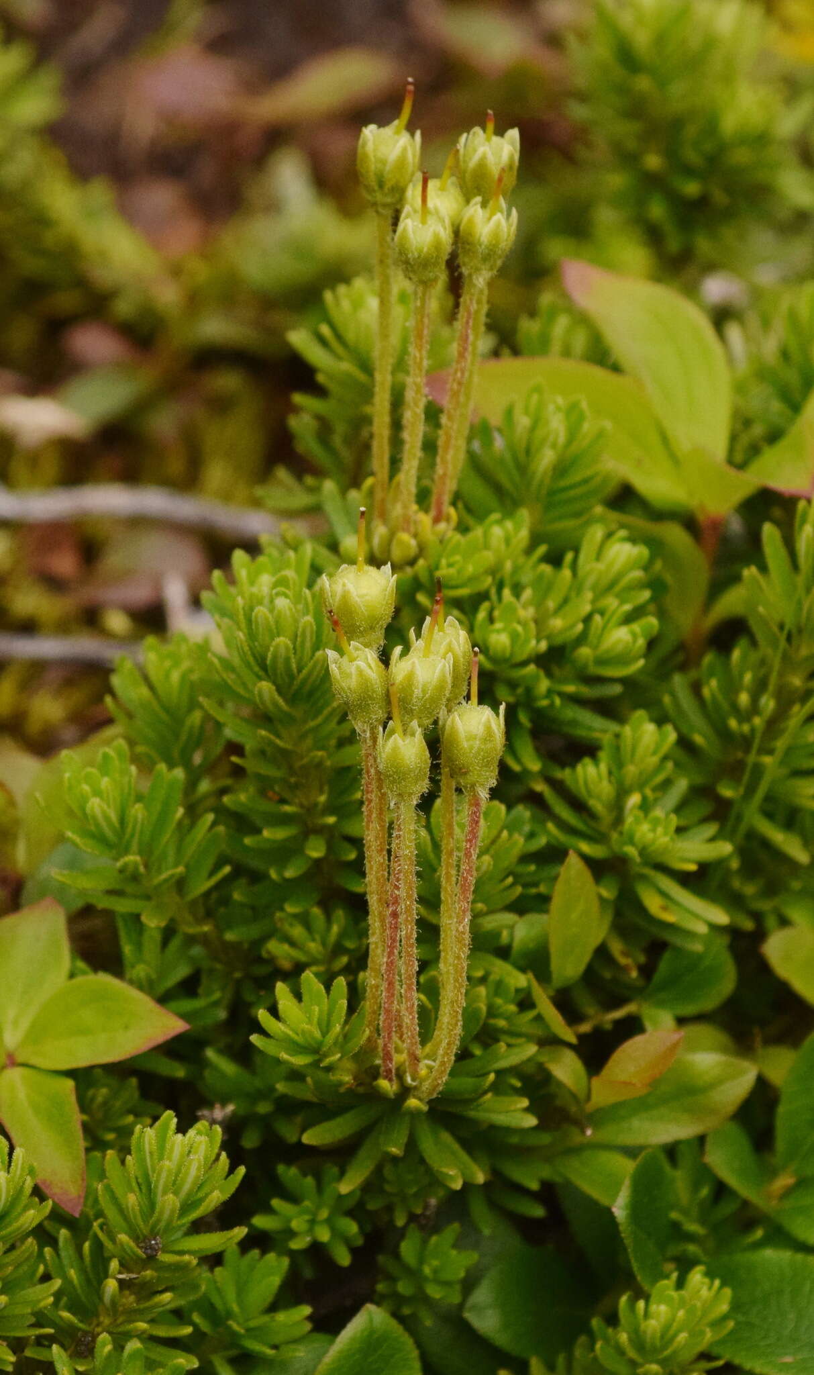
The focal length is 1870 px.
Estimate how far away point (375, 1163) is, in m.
0.14
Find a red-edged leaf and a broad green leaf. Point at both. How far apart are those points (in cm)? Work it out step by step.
Red-edged leaf: pixel (95, 1024), depth ~ 14.0 cm
Broad green leaf: pixel (601, 402), depth ~ 16.1 cm
Gap across the image ~ 6.4 cm
Depth gap = 16.1 - 14.0 = 2.1 cm
Total distance = sqrt(gap across the image**2 + depth gap**2) = sqrt(6.4**2 + 2.1**2) = 6.7 cm
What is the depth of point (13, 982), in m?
0.15
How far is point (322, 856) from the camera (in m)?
0.14
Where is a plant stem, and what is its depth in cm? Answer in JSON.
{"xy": [373, 879], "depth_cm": 12.4}
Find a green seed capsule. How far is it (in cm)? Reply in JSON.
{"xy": [362, 601], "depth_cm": 12.1}
